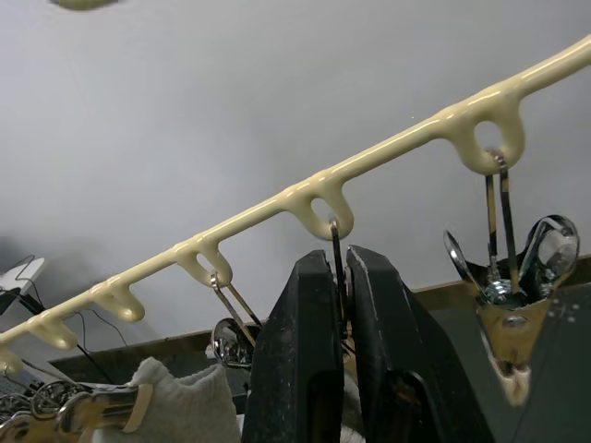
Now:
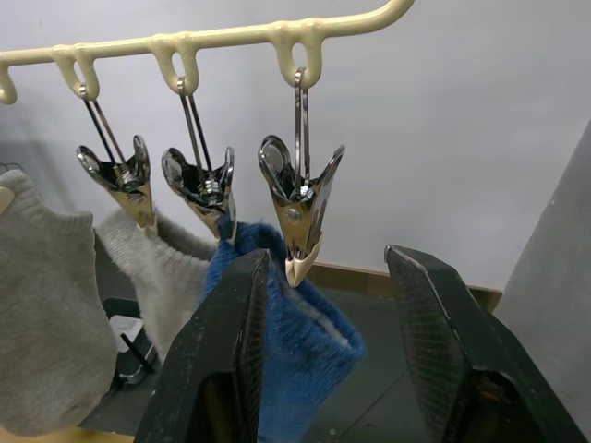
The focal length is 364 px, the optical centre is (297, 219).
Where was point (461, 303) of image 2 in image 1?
on the gripper
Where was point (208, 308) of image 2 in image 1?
on the gripper
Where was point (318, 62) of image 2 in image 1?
moved
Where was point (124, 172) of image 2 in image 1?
moved
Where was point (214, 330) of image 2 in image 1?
on the gripper
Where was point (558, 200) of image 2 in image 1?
out of view
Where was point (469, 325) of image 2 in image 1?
on the gripper
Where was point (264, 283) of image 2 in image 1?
on the gripper
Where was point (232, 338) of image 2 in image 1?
on the gripper
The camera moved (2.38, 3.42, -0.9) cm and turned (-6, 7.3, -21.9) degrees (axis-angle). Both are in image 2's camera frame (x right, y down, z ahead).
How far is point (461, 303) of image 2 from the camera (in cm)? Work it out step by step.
In image 1: it moves with the camera, so can't triangulate
Estimated depth ≈ 7.1 cm
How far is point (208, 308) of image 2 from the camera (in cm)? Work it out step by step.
In image 1: it moves with the camera, so can't triangulate
Estimated depth ≈ 7.4 cm
